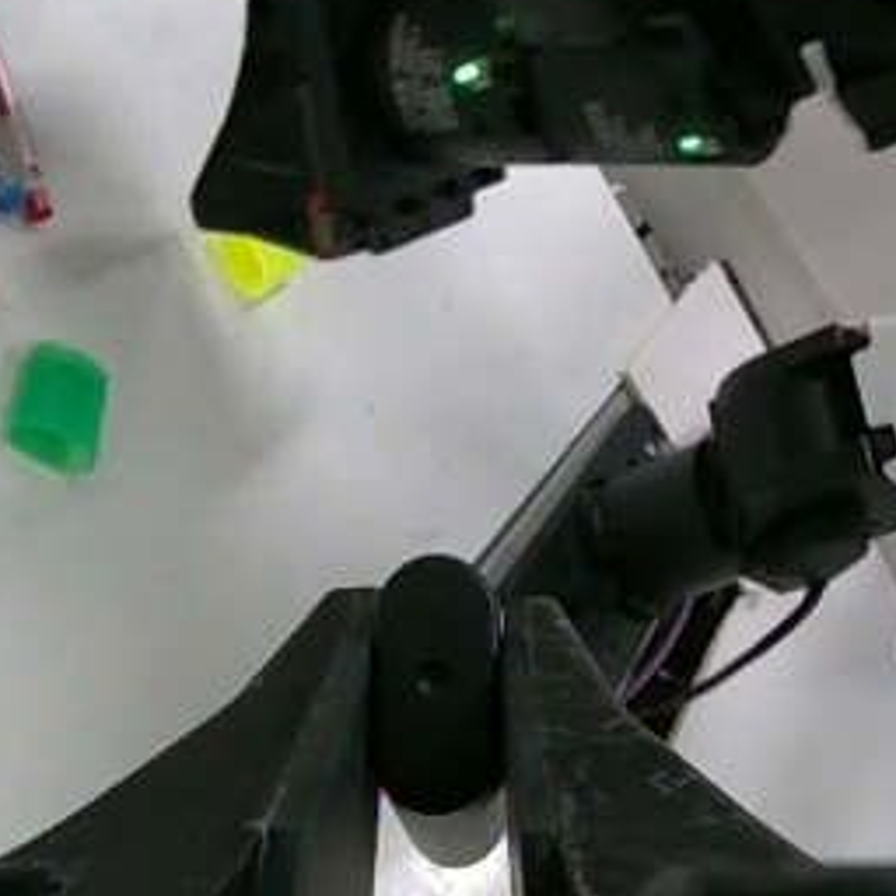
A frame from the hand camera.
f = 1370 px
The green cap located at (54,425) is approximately 2.6cm in width.
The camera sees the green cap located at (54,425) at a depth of 38.0cm.
